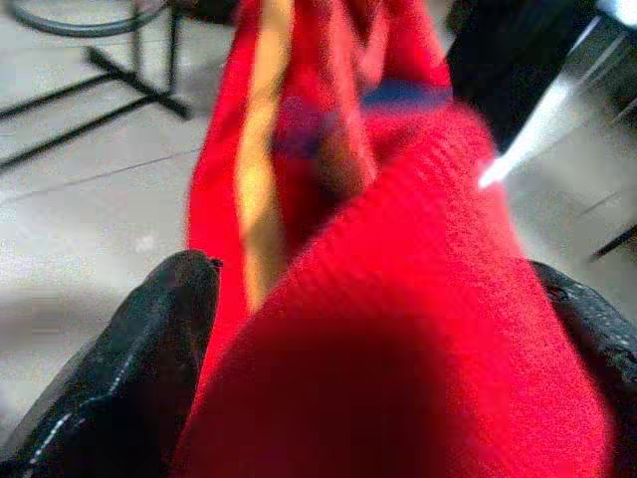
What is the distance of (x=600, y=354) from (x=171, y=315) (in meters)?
0.070

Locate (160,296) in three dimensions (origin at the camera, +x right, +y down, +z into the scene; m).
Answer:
(-0.028, 0.011, 0.071)

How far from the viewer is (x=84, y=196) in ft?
2.865

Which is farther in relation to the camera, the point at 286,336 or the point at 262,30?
the point at 262,30

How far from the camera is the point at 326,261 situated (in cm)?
6.1

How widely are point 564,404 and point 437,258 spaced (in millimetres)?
30

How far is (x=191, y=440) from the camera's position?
0.067 metres

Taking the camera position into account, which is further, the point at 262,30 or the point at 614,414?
the point at 262,30

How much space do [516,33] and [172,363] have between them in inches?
25.05

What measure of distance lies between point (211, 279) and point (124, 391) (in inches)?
1.40

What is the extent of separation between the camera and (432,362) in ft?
0.190

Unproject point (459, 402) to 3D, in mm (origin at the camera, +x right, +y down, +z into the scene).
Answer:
(21, 24, 58)

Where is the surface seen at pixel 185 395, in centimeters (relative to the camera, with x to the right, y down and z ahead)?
(-2.4, 2.9, 7.3)

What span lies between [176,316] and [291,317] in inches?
0.92

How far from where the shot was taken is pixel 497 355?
0.061 metres

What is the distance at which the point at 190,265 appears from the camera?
8.3 cm

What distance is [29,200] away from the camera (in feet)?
2.760

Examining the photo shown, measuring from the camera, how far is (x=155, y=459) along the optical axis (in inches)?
2.46

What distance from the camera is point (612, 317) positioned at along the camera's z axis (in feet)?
0.216

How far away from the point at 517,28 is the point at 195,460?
2.112ft

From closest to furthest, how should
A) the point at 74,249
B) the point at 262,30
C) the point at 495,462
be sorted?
the point at 495,462 → the point at 262,30 → the point at 74,249

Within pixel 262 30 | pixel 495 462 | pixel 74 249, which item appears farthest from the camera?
pixel 74 249

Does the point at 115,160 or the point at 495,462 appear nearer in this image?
the point at 495,462
